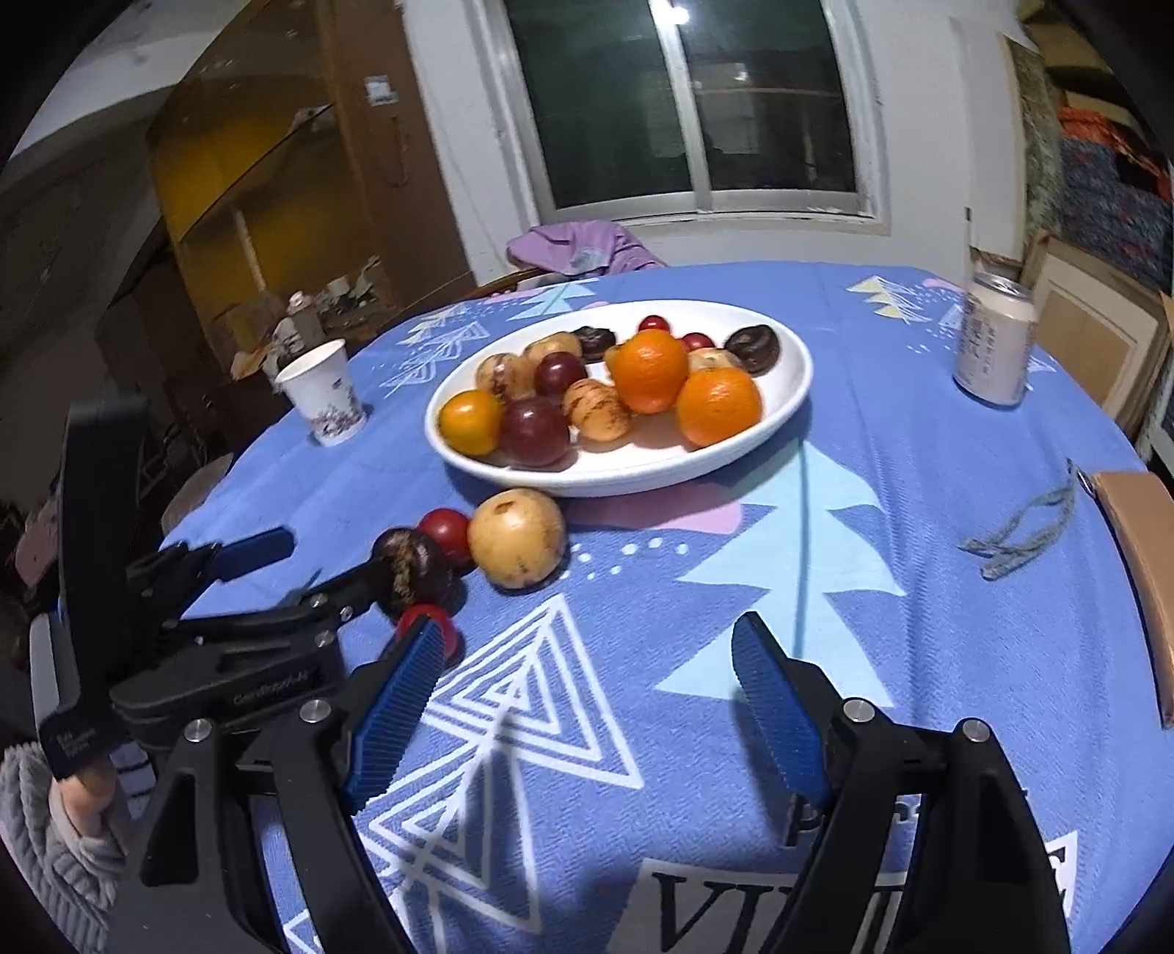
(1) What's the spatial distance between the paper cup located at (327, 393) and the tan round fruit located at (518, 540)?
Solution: Looks like 0.283 meters.
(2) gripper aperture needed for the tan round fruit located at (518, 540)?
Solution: Maybe 0.044 meters.
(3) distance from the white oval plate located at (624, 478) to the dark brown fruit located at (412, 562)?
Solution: It's about 0.099 meters.
